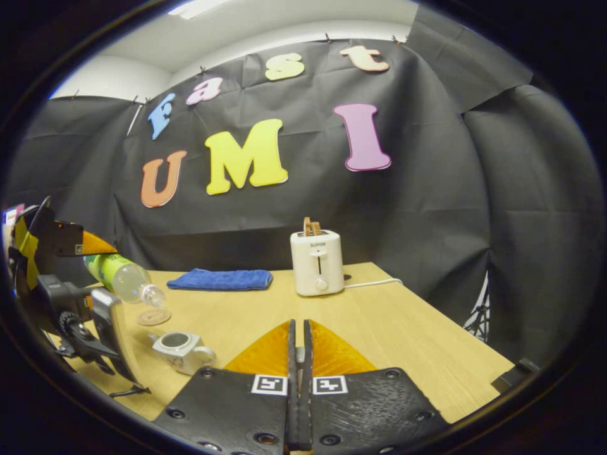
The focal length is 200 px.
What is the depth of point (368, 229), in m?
0.687
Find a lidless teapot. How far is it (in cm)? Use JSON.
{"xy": [182, 349], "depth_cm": 16.9}
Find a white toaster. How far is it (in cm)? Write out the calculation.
Pixel: (316, 262)
Opposite edges: (292, 265), (341, 260)
Size in the image = √((341 - 292)² + (265 - 260)²) = 49 px
Physical size ≈ 12.1 cm
Distance = focal length × physical size / size in the image = 200 × 12.1 / 49 = 49.4 cm
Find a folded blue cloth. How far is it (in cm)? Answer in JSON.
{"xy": [222, 279], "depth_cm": 60.7}
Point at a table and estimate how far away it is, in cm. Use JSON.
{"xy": [402, 341], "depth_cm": 23.2}
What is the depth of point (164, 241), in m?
0.787
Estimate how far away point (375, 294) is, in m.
0.437
